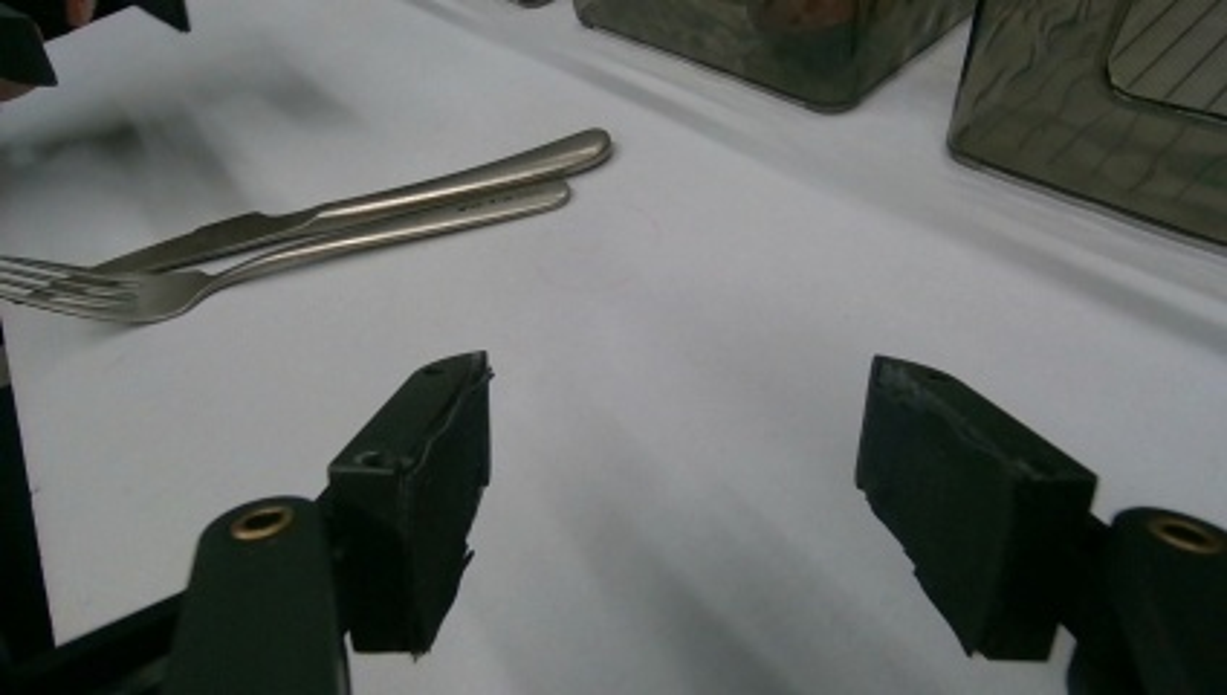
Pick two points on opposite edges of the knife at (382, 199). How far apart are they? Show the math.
Actual span ≈ 20.0 cm
Edges: (97, 269), (609, 145)
Apparent span = √((609 − 97)² + (269 − 145)²) = 527 px
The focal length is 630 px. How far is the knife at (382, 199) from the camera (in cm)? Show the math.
Depth = focal length × actual span ÷ apparent span = 630 × 20.0 ÷ 527 = 23.9 cm
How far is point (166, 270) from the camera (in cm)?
23.1
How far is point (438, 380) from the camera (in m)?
0.09
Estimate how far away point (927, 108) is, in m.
0.20
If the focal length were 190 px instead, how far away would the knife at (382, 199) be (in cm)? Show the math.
Depth = focal length × actual span ÷ apparent span = 190 × 20.0 ÷ 527 = 7.2 cm
